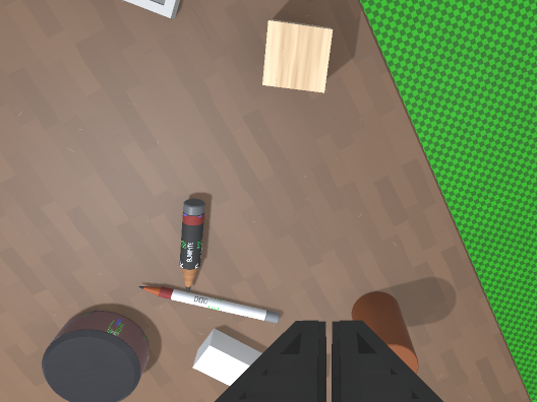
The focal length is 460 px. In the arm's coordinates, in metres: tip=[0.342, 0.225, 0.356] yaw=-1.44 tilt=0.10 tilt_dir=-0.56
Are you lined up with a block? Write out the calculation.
Block: pixel (297, 56)
Where the gripper would land: (304, 90)
Gap right in the picture ≈ -0.005 m
Gap up in the picture ≈ 0.032 m
Picture right, in the arm's axes = (cos(yaw), sin(yaw)) = (cos(-1.44), sin(-1.44)) = (0.130, -0.991)
Picture up, in the arm's axes = (-sin(yaw), cos(yaw)) = (0.991, 0.130)
Move = gap right × picture right + gap up × picture up = -0.005 × (0.130, -0.991) + 0.032 × (0.991, 0.130) = (0.031, 0.009) m
Goal = tip + move = (0.342, 0.225) + (0.031, 0.009) = (0.373, 0.234) m
Distance to move = √(0.031² + 0.009²) = 0.032 m
Lined up (within 0.02 m)? 0.032 ≥ 0.02, so no
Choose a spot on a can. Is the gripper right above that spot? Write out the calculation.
Can: pixel (96, 357)
Where the gripper would land: (304, 90)
Gap right in the picture ≈ -0.187 m
Gap up in the picture ≈ -0.229 m
Picture right, in the arm's axes = (cos(yaw), sin(yaw)) = (cos(-1.44), sin(-1.44)) = (0.130, -0.991)
Picture up, in the arm's axes = (-sin(yaw), cos(yaw)) = (0.991, 0.130)
Move = gap right × picture right + gap up × picture up = -0.187 × (0.130, -0.991) + (-0.229) × (0.991, 0.130) = (-0.251, 0.156) m
Goal = tip + move = (0.342, 0.225) + (-0.251, 0.156) = (0.091, 0.381) m
Distance to move = √((-0.251)² + 0.156²) = 0.296 m
Lined up (within 0.02 m)? 0.296 ≥ 0.02, so no
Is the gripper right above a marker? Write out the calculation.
Marker: pixel (191, 239)
Where the gripper would land: (304, 90)
Gap right in the picture ≈ -0.099 m
Gap up in the picture ≈ -0.124 m
Picture right, in the arm's axes = (cos(yaw), sin(yaw)) = (cos(-1.44), sin(-1.44)) = (0.130, -0.991)
Picture up, in the arm's axes = (-sin(yaw), cos(yaw)) = (0.991, 0.130)
Move = gap right × picture right + gap up × picture up = -0.099 × (0.130, -0.991) + (-0.124) × (0.991, 0.130) = (-0.136, 0.082) m
Goal = tip + move = (0.342, 0.225) + (-0.136, 0.082) = (0.206, 0.307) m
Distance to move = √((-0.136)² + 0.082²) = 0.159 m
Lined up (within 0.02 m)? 0.159 ≥ 0.02, so no
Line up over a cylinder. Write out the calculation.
Cylinder: pixel (386, 324)
Where the gripper would land: (304, 90)
Gap right in the picture ≈ 0.067 m
Gap up in the picture ≈ -0.196 m
Picture right, in the arm's axes = (cos(yaw), sin(yaw)) = (cos(-1.44), sin(-1.44)) = (0.130, -0.991)
Picture up, in the arm's axes = (-sin(yaw), cos(yaw)) = (0.991, 0.130)
Move = gap right × picture right + gap up × picture up = 0.067 × (0.130, -0.991) + (-0.196) × (0.991, 0.130) = (-0.186, -0.092) m
Goal = tip + move = (0.342, 0.225) + (-0.186, -0.092) = (0.156, 0.133) m
Distance to move = √((-0.186)² + (-0.092)²) = 0.208 m
Lined up to begin with (within 0.02 m)? 0.208 ≥ 0.02, so no
